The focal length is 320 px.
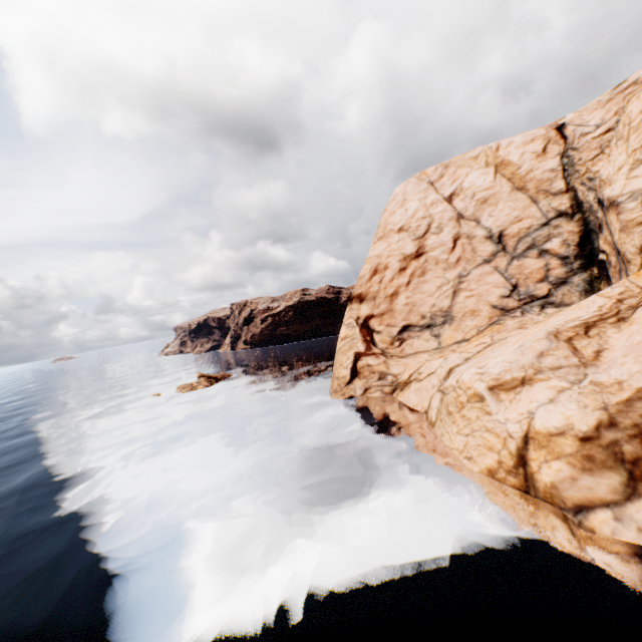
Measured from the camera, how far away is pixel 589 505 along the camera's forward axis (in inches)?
525

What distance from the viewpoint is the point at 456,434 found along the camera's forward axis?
20.5 meters

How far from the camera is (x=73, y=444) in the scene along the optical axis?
35.4 metres

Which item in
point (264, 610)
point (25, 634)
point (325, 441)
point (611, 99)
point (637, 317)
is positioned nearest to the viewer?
point (264, 610)

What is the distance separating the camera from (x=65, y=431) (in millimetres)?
41281

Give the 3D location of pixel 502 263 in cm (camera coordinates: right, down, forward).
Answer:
(2069, -659, 3669)

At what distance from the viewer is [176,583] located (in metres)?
13.8

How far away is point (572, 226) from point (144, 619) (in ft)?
141

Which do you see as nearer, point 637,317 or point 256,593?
point 256,593

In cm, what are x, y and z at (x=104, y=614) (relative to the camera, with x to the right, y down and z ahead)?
(-868, 1178, 1289)

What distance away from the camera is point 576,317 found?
1988cm

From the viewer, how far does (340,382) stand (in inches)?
1428

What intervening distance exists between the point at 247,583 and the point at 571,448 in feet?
49.8

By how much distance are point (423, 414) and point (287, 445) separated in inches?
453

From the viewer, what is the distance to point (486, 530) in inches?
541

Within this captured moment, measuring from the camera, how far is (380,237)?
48.4m

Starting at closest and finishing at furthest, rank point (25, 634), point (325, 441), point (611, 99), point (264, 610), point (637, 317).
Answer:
1. point (264, 610)
2. point (25, 634)
3. point (637, 317)
4. point (325, 441)
5. point (611, 99)

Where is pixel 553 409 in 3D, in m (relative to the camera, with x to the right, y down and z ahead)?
(11.33, 4.33, 15.66)

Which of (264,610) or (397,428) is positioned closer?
(264,610)

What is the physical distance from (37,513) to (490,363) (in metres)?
31.7

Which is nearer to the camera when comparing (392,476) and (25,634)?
(25,634)

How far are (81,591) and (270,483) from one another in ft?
32.2

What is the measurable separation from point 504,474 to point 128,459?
29.3 m
